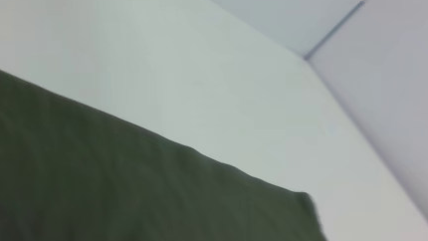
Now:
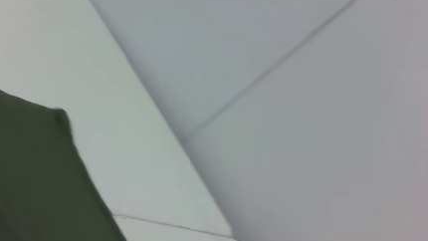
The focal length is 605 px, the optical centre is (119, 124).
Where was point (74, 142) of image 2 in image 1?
[322, 232]
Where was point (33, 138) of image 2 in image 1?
[279, 225]
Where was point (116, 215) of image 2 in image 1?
out of view
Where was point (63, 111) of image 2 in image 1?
[306, 194]
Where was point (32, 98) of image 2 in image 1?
[272, 180]
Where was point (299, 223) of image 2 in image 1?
out of view
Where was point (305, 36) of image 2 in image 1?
out of view
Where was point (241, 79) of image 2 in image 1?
out of view
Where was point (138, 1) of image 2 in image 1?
[377, 75]
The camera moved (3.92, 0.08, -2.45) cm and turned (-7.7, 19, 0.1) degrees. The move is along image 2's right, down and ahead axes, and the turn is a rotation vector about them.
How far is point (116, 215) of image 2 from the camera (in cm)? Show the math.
Same point in image 1: out of view, so can't triangulate
Depth by eye ≈ 60.2 cm
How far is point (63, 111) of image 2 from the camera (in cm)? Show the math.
Same point in image 1: (306, 194)
Lens distortion: small
Corrected for the turn = (306, 194) rotated by (7.7, -19, -0.1) degrees = (99, 110)
Disparity in x = 99 - 63 = 36 px
Pixels from centre = 99 - 119 = -20 px
Depth = (focal length × move right - pixels from centre × move ahead) / disparity = (605 × 3.92 - (-20) × (-2.45)) / 36 = (2371.6 - 49) / 36 = 2322.6 / 36 = 64.5 cm
